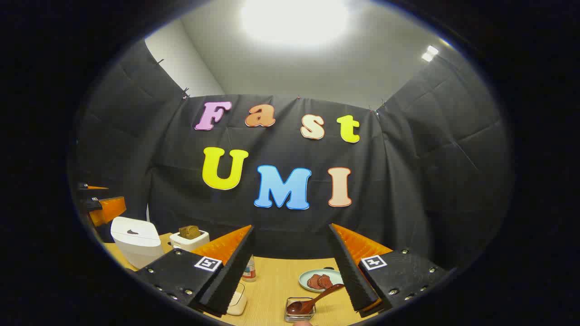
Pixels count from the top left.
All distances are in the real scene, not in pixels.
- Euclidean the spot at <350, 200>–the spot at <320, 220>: 26 centimetres.
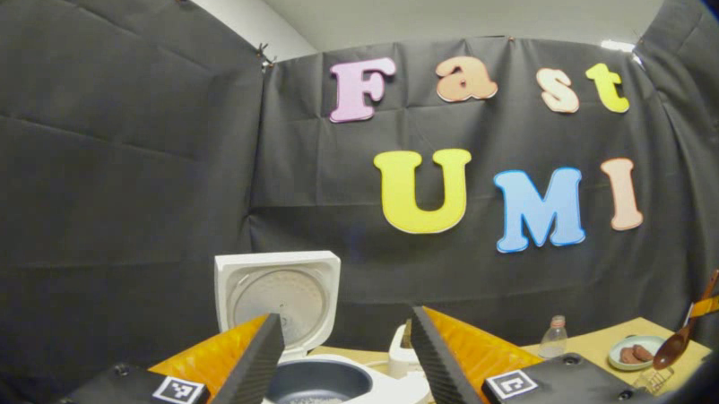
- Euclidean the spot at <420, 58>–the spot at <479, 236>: 88 centimetres.
